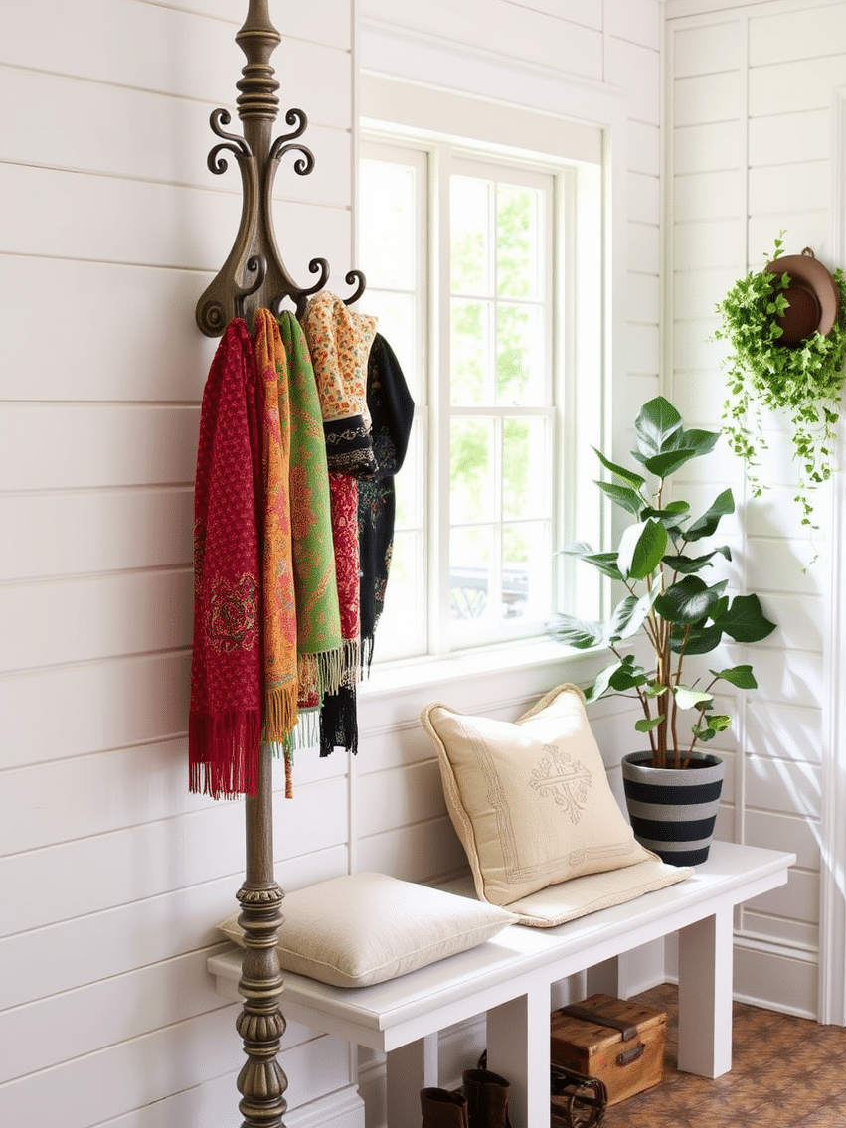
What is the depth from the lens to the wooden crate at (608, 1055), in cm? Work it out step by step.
Edges: (550, 1047), (664, 1047)
Physical size parallel to the image plane ≈ 26.5 cm
Apparent size = 664 - 550 = 114 px
Focal length ≈ 1430 px
Distance = focal length · physical size / apparent size = 1430 · 26.5 / 114 = 332.4 cm
